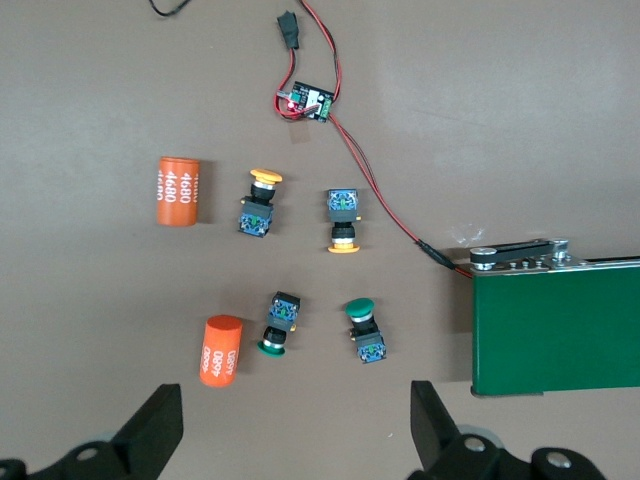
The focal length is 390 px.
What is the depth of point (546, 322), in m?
0.438
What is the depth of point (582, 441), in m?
0.546
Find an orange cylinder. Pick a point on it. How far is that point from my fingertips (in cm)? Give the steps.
Where the fingertips would meet: at (298, 390), depth: about 16.4 cm
Orange cylinder: at (176, 172), depth: about 44.5 cm
Ahead = object depth - fingertip depth = 44.5 - 16.4 = 28.1 cm
Right of the fingertips: about -15.9 cm
Down from the fingertips: about -14.5 cm
Distance = sqrt(ahead^2 + right^2 + down^2) = sqrt(28.1^2 + (-15.9)^2 + (-14.5)^2) = 35.4 cm
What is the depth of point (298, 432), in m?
0.555
